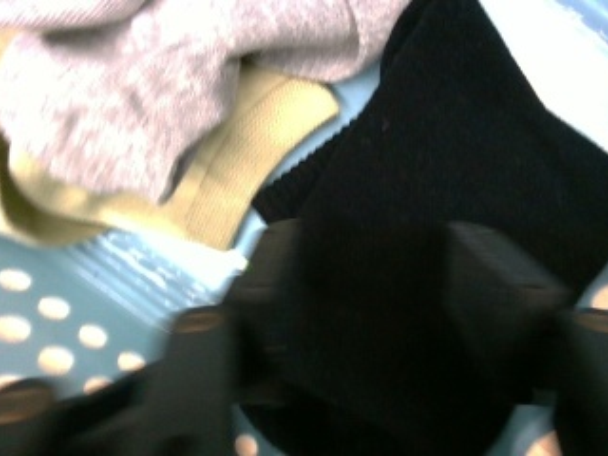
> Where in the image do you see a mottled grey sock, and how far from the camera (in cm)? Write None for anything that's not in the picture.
<154, 86>, 11 cm
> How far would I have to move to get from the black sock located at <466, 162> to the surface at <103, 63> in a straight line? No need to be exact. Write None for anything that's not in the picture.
The distance is about 10 cm.
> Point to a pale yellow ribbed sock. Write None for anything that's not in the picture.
<249, 143>
